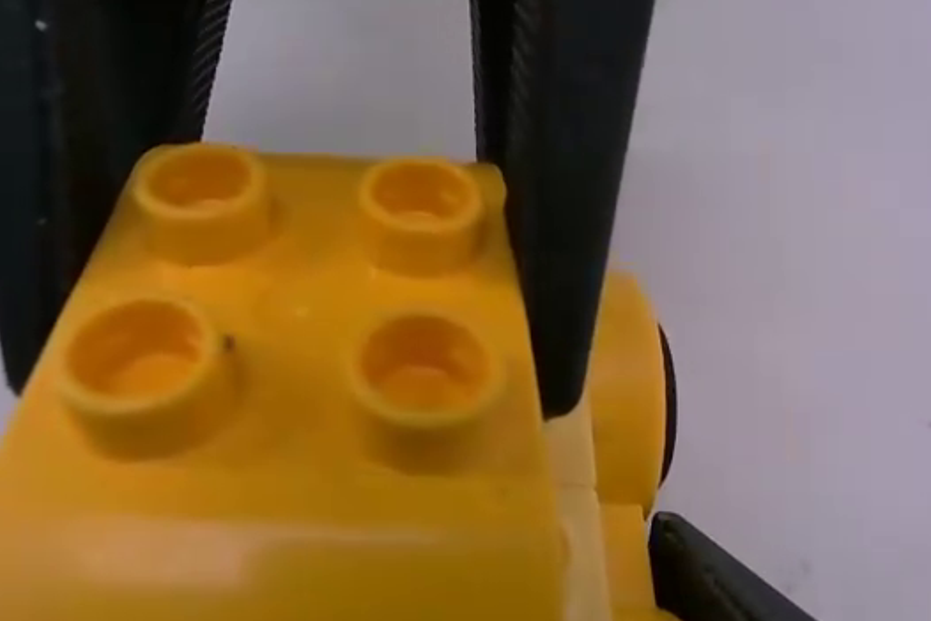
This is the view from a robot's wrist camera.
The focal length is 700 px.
<question>Which side of the fingers is the brick at (294,347) on, and how far over?</question>
<answer>0.3 inches to the left</answer>
<question>Should the gripper go up or down in the onboard camera view so it's aimed squarely at the brick at (294,347)?
A) up
B) down</question>
<answer>A) up</answer>
